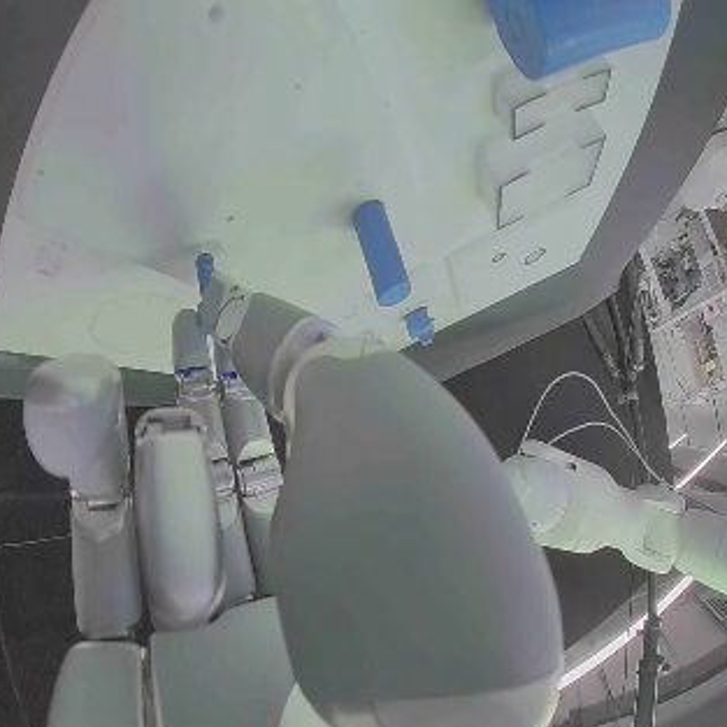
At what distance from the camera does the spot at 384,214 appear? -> 14.8 centimetres.
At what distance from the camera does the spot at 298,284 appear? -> 20.1 centimetres.
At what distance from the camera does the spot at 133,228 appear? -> 10.9 centimetres.
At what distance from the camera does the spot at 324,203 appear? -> 14.9 centimetres.
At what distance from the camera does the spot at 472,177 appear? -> 16.5 centimetres.
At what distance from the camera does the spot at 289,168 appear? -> 12.3 centimetres.
